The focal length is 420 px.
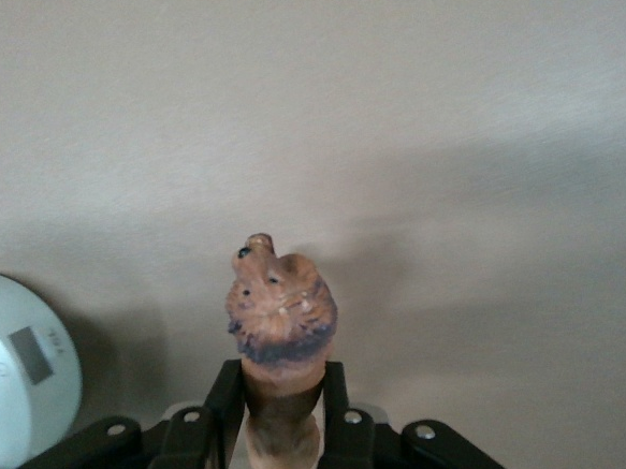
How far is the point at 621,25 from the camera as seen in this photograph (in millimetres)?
182

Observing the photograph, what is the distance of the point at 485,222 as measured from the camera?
7.81 inches

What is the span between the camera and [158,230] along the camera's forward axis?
216mm

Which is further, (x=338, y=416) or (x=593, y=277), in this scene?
(x=593, y=277)

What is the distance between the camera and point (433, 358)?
0.210 meters

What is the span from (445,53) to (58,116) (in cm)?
19.4

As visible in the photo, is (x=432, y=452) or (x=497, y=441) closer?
(x=432, y=452)

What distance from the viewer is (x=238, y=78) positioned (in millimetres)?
201

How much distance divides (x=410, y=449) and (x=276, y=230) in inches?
4.99

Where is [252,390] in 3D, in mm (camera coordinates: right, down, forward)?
(-20, 51, 135)

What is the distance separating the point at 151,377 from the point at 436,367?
15.4cm

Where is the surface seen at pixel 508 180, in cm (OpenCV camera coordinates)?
(9.1, -2.5, 19.5)

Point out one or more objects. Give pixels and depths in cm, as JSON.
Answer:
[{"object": "lion statue", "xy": [279, 339], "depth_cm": 11.2}]

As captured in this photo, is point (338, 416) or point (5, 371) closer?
point (338, 416)

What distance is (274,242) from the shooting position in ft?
0.688

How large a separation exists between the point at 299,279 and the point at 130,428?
0.061 m

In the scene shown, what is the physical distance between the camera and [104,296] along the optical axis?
0.734 ft

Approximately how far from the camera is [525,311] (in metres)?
0.202
